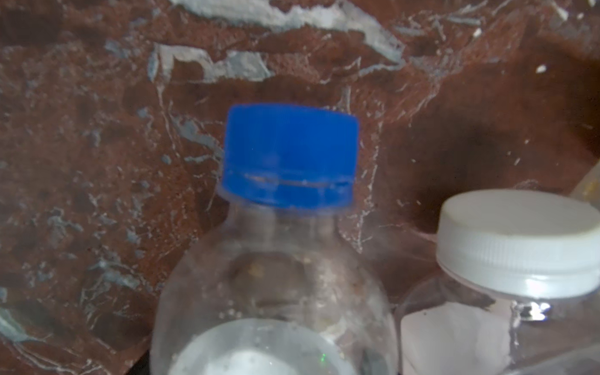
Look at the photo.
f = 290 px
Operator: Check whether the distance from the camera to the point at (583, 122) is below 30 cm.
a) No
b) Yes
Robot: b
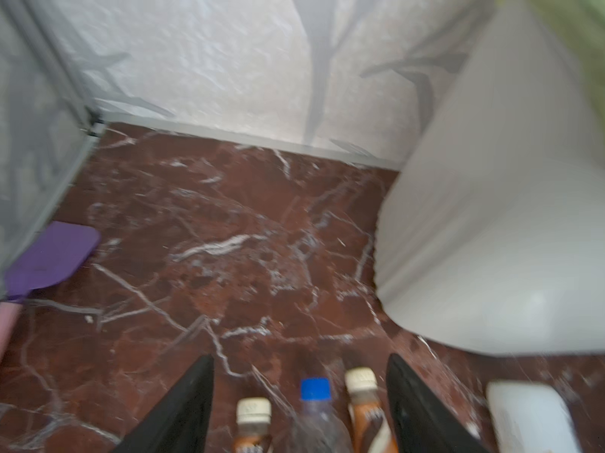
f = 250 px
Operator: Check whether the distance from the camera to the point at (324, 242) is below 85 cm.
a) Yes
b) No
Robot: a
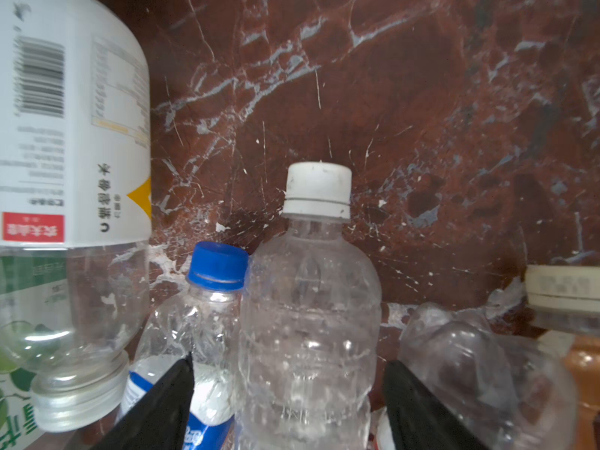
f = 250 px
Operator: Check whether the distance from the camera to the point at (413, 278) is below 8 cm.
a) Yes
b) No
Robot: b
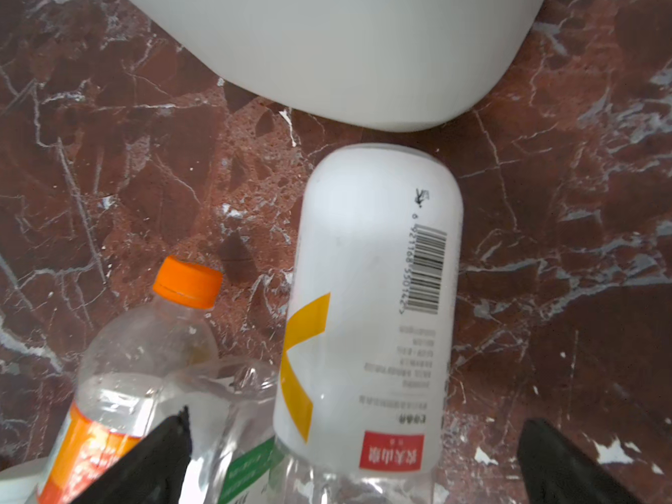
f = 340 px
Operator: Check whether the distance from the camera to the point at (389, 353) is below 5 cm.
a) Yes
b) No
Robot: b
